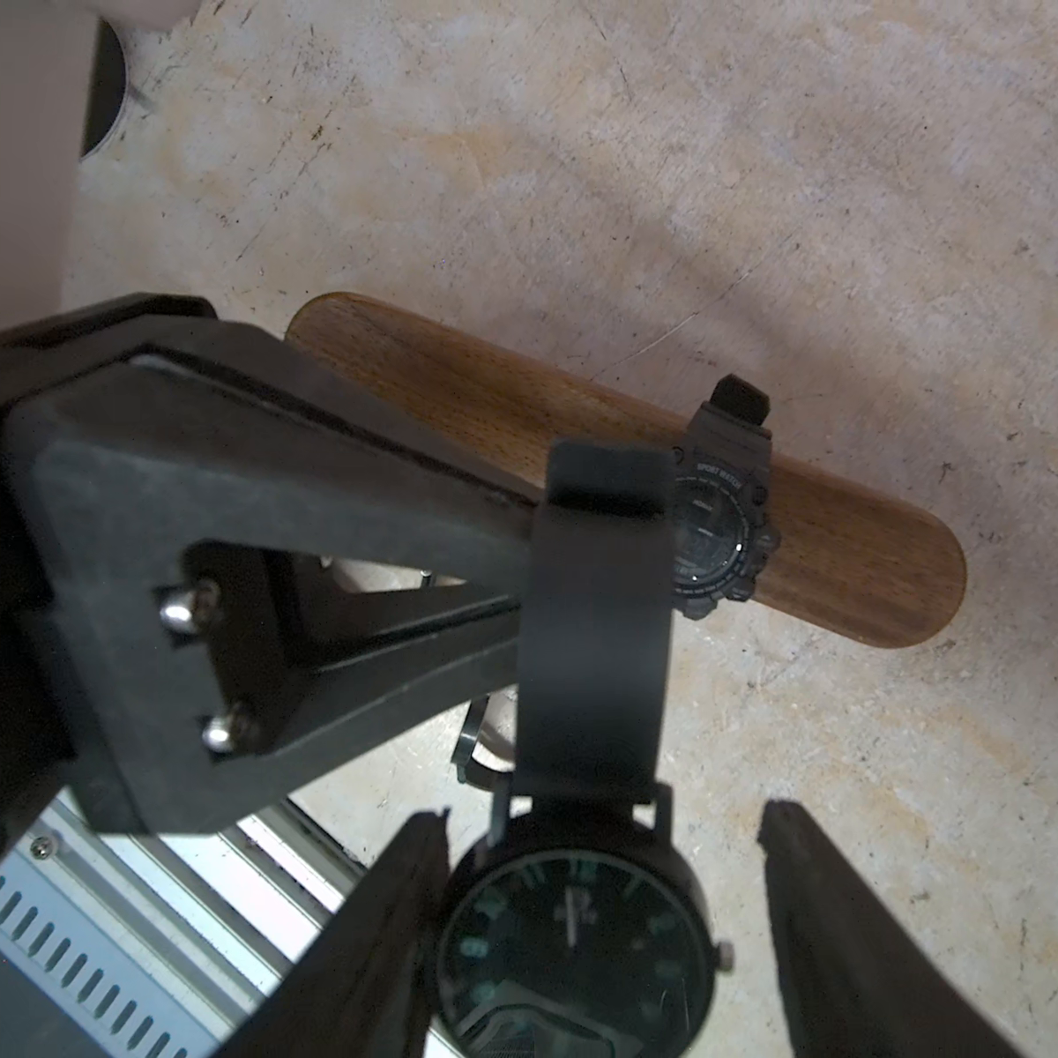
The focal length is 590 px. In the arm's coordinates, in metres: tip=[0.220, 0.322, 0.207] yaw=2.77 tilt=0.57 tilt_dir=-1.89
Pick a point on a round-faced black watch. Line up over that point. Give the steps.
Round-faced black watch: pixel (576, 954)
Going straight down, the gripper lands at: (602, 858)
Gap right in the image ≈ -0.003 m
Gap up in the image ≈ -0.003 m
Image right, in the arm's axes = (cos(yaw), sin(yaw)) = (cos(2.77), sin(2.77)) = (-0.932, 0.363)
Image up, in the arm's axes = (-sin(yaw), cos(yaw)) = (-0.363, -0.932)
Move = gap right × image right + gap up × image up = -0.003 × (-0.932, 0.363) + (-0.003) × (-0.363, -0.932) = (0.004, 0.002) m
New position = tip + move = (0.220, 0.322) + (0.004, 0.002) = (0.224, 0.324) m
Distance to move = √(0.004² + 0.002²) = 0.004 m
Lined up before the move (within 0.02 m)? 0.004 < 0.02, so yes
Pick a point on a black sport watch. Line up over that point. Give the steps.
Black sport watch: pixel (718, 532)
Going straight down, the gripper lands at: (602, 858)
Gap right in the image ≈ 0.034 m
Gap up in the image ≈ 0.057 m
Image right, in the arm's axes = (cos(yaw), sin(yaw)) = (cos(2.77), sin(2.77)) = (-0.932, 0.363)
Image up, in the arm's axes = (-sin(yaw), cos(yaw)) = (-0.363, -0.932)
Move = gap right × image right + gap up × image up = 0.034 × (-0.932, 0.363) + 0.057 × (-0.363, -0.932) = (-0.052, -0.041) m
New position = tip + move = (0.220, 0.322) + (-0.052, -0.041) = (0.168, 0.281) m
Distance to move = √((-0.052)² + (-0.041)²) = 0.066 m
Lined up before the move (within 0.02 m)? 0.066 ≥ 0.02, so no
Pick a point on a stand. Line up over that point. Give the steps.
Stand: pixel (846, 559)
Going straight down, the gripper lands at: (602, 858)
Gap right in the image ≈ 0.081 m
Gap up in the image ≈ 0.050 m
Image right, in the arm's axes = (cos(yaw), sin(yaw)) = (cos(2.77), sin(2.77)) = (-0.932, 0.363)
Image up, in the arm's axes = (-sin(yaw), cos(yaw)) = (-0.363, -0.932)
Move = gap right × image right + gap up × image up = 0.081 × (-0.932, 0.363) + 0.050 × (-0.363, -0.932) = (-0.094, -0.017) m
New position = tip + move = (0.220, 0.322) + (-0.094, -0.017) = (0.126, 0.305) m
Distance to move = √((-0.094)² + (-0.017)²) = 0.096 m
Lined up before the move (within 0.02 m)? 0.096 ≥ 0.02, so no
